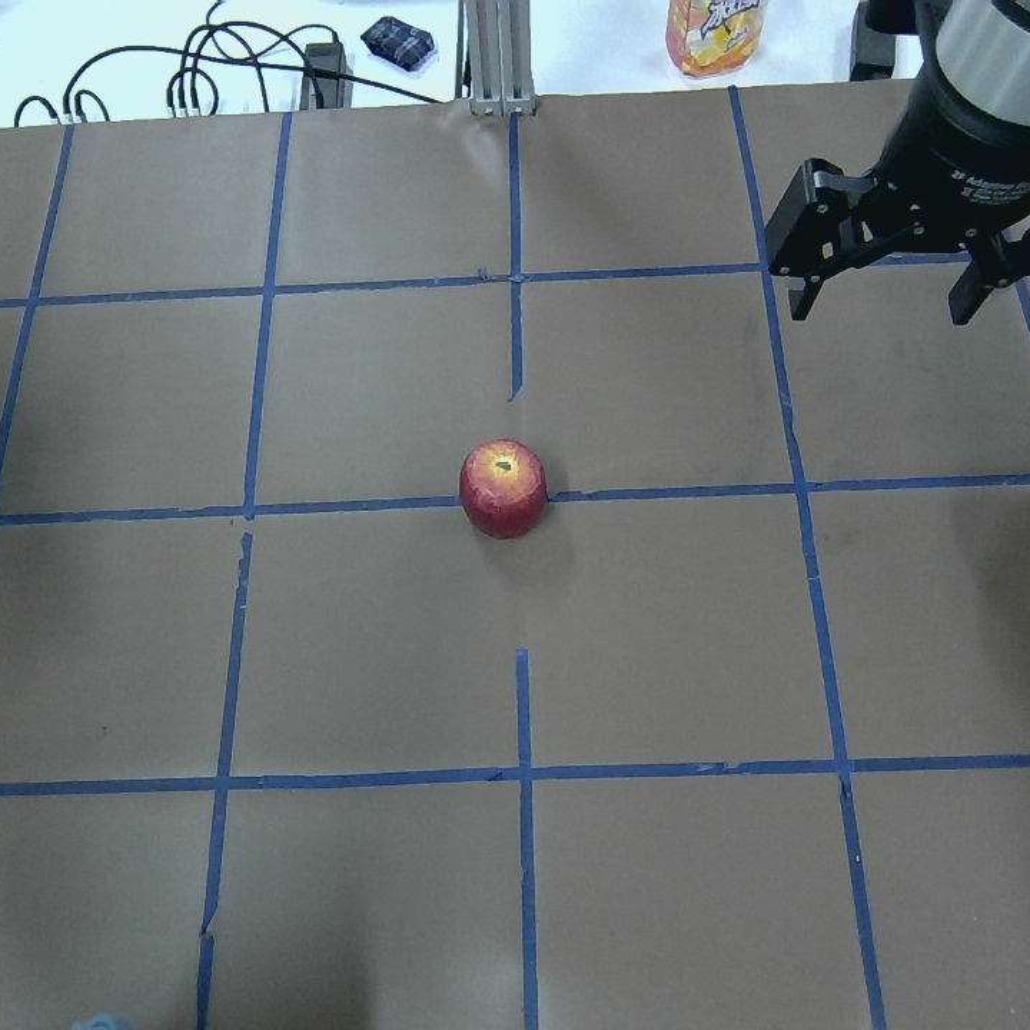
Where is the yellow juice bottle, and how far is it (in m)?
(704, 39), 1.136 m
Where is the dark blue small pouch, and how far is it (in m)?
(401, 45), 1.203 m
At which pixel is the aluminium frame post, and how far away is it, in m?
(494, 67), 1.008 m
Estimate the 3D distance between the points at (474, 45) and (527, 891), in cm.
78.2
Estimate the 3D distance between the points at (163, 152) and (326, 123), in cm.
17.9
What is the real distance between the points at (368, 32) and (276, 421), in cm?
58.0
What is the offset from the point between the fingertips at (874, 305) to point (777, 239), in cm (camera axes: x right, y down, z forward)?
-7.4, -1.9, -6.7
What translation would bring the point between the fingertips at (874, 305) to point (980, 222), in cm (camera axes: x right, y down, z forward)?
0.1, -1.1, -12.4
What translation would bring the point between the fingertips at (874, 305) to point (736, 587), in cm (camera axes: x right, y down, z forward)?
-1.6, 18.1, 26.5
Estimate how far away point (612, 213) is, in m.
1.003
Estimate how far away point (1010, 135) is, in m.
0.405
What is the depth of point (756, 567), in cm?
84.3
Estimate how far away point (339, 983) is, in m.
0.731
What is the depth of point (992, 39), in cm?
37.6
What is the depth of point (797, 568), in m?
0.841
